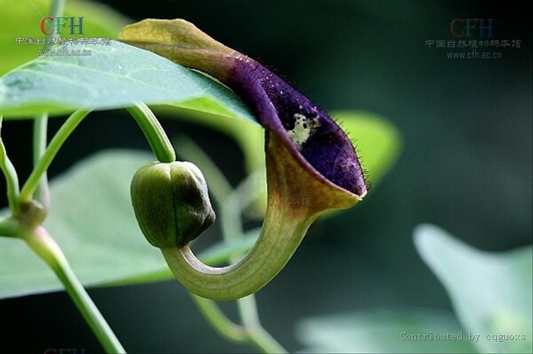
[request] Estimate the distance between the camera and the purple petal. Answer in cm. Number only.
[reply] 14.4
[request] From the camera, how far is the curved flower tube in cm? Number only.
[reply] 13.8
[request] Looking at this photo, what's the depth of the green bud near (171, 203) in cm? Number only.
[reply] 14.8
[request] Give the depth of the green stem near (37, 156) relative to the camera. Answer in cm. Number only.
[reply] 18.2
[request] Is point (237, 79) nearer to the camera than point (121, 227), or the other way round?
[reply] point (237, 79)
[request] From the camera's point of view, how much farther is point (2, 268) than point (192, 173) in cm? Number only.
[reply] 5.3
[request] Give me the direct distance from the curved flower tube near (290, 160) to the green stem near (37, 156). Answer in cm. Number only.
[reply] 5.8
